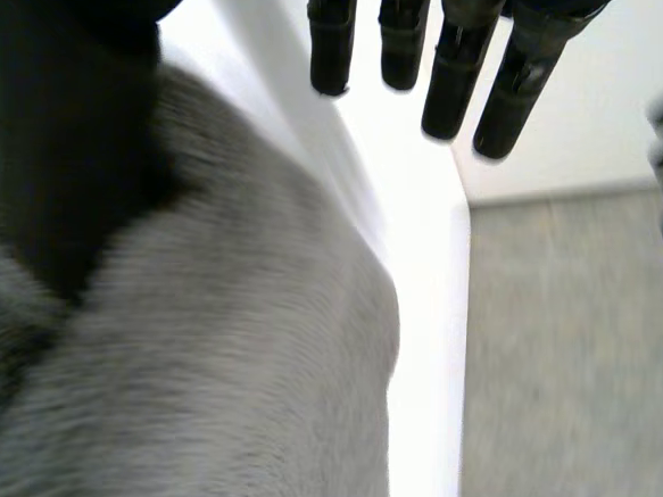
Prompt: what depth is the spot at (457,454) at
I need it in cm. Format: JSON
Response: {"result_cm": 62}

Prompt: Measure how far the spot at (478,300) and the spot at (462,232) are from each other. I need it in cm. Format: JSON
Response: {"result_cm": 12}

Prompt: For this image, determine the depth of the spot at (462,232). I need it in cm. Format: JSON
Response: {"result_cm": 76}

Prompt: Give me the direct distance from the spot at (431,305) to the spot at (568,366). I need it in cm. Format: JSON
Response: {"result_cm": 26}

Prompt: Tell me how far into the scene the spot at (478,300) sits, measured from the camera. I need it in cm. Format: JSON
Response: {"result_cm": 76}

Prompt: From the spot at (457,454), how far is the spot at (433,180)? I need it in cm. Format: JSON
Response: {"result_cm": 38}

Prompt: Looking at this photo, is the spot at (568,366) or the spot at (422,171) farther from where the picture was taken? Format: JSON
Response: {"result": "spot at (568,366)"}

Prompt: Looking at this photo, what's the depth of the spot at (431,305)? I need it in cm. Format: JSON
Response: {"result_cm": 55}

